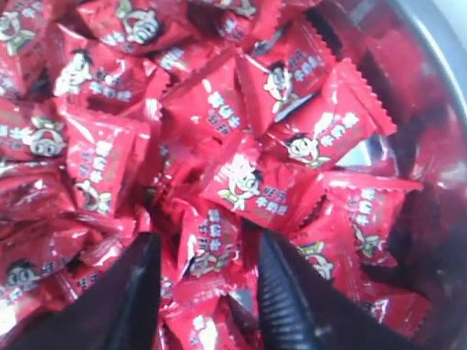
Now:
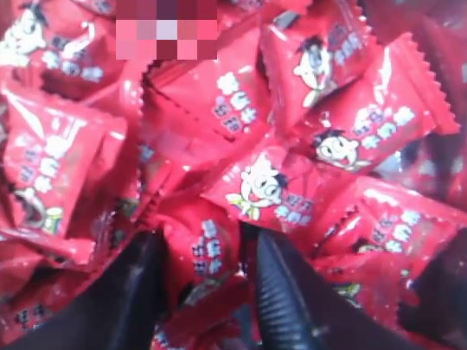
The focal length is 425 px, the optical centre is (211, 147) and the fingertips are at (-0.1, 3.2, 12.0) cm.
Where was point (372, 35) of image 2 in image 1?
[331, 55]
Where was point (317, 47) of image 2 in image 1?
[281, 69]
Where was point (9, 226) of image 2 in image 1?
[74, 209]
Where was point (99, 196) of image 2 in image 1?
[136, 183]
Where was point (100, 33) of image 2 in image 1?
[129, 66]
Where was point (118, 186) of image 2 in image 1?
[148, 174]
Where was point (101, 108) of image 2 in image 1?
[132, 117]
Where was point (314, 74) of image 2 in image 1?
[278, 89]
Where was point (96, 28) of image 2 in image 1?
[125, 63]
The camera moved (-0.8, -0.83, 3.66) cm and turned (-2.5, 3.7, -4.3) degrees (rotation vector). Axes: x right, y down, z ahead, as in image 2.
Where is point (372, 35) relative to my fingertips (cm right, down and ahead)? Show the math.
In image 1: (331, 55)
Lens distortion: small
Corrected for the turn = (331, 55) rotated by (2.5, -3.7, 4.3) degrees = (310, 45)
Shift in x = 310 - 372 = -62 px
Pixels from centre = 310 - 211 = 99 px
Depth = (focal length * move right - pixels from centre * move ahead) / shift = (425 * (-0.8) - 99 * 3.66) / (-62) = (-340 - 362.34) / (-62) = -702.34 / (-62) = 11.3 cm
Right of the camera = (x - centre x) * depth / focal length = (372 - 211) * 11.3 / 425 = 4.3 cm
Down from the camera = (y - centre y) * depth / focal length = (35 - 147) * 11.3 / 425 = -3.0 cm
From the fingertips = (right, down, depth) - fingertips = (4.3, -3.0, 11.3) - (-0.1, 3.2, 12.0) = (4.4, -6.2, -0.7) cm
Between the fingers? no
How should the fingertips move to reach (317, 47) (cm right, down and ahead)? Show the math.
In image 1: (281, 69)
Lens distortion: small
Corrected for the turn = (281, 69) rotated by (2.5, -3.7, 4.3) degrees = (260, 55)
Shift in x = 260 - 317 = -57 px
Pixels from centre = 260 - 211 = 49 px
Depth = (focal length * move right - pixels from centre * move ahead) / shift = (425 * (-0.8) - 49 * 3.66) / (-57) = (-340 - 179.34) / (-57) = -519.34 / (-57) = 9.1 cm
Right of the camera = (x - centre x) * depth / focal length = (317 - 211) * 9.1 / 425 = 2.3 cm
Down from the camera = (y - centre y) * depth / focal length = (47 - 147) * 9.1 / 425 = -2.1 cm
From the fingertips = (right, down, depth) - fingertips = (2.3, -2.1, 9.1) - (-0.1, 3.2, 12.0) = (2.4, -5.3, -2.9) cm
Between the fingers? no
